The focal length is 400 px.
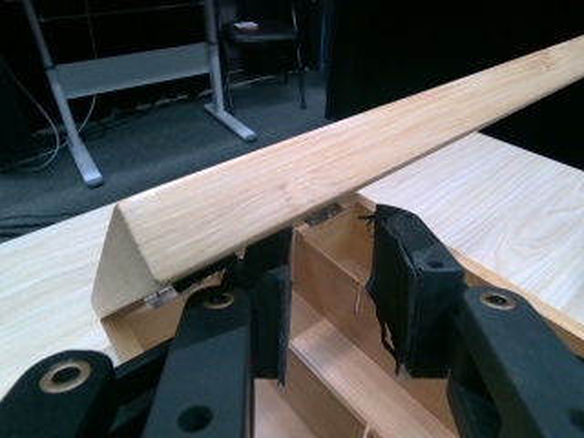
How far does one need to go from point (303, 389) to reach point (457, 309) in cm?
18.7

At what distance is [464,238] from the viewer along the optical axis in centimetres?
42.7

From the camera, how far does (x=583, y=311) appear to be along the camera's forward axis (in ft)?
1.14

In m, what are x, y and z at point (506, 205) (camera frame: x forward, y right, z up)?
(0.478, 0.263, 0.017)

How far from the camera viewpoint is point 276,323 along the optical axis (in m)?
0.08

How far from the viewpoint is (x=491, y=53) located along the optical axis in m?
1.07

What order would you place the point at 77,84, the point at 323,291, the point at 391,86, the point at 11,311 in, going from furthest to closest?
the point at 77,84, the point at 391,86, the point at 11,311, the point at 323,291

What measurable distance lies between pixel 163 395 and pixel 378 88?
160.5cm

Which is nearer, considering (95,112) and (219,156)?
(219,156)

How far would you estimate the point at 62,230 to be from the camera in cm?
43.5

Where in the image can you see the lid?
(351, 174)

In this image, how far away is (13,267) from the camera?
39.0cm

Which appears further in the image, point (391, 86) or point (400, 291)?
point (391, 86)

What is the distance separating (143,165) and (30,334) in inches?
64.39

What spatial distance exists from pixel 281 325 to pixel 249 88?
2812 millimetres

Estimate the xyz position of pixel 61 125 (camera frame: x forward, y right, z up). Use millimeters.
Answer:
(2139, -1239, 505)

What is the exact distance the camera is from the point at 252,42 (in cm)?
212.9

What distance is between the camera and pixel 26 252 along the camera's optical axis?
0.41 metres
